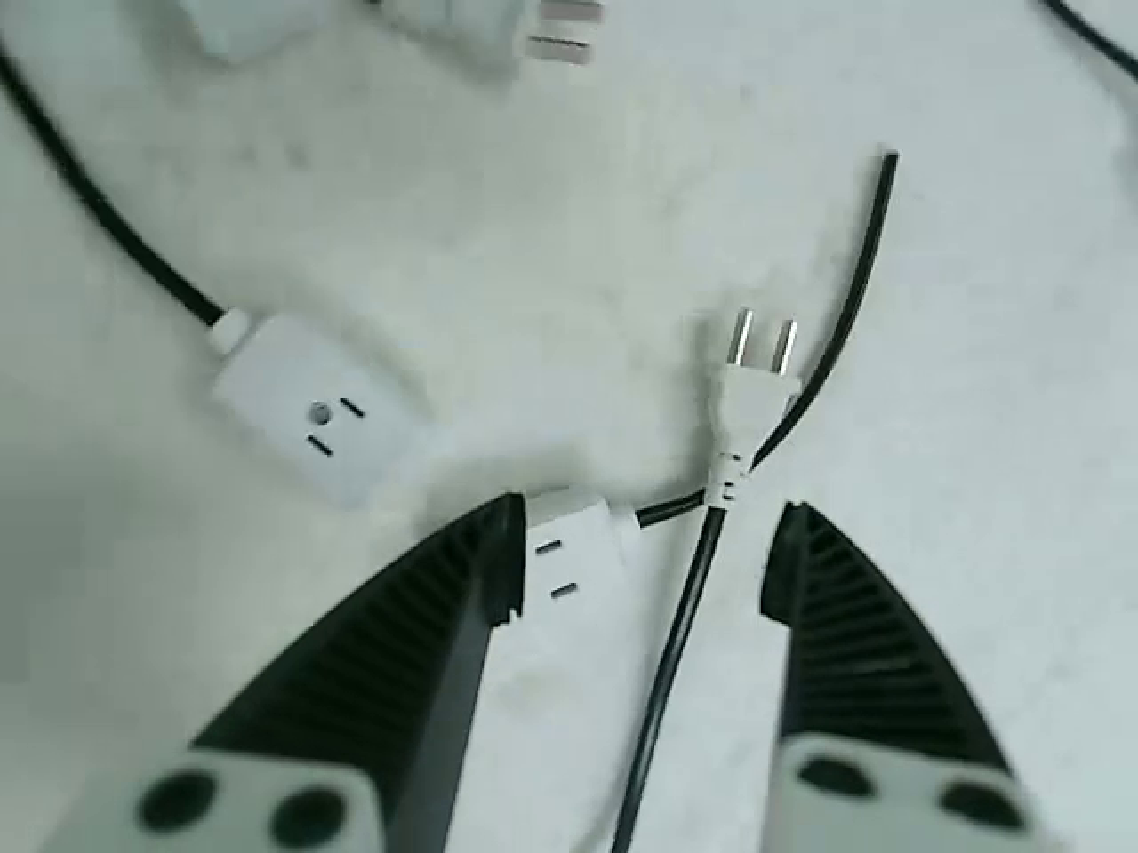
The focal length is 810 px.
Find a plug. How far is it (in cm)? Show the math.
Location: (333, 416)
Edges: (245, 336), (393, 466)
Span in pixels = sqrt((393 - 245)^2 + (466 - 336)^2) = 197 px
Physical span ≈ 5.0 cm
Distance from the camera = focal length * physical span / span in pixels = 810 * 5.0 / 197 = 20.6 cm
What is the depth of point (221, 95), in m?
0.201
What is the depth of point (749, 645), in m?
0.231
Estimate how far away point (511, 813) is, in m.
0.228
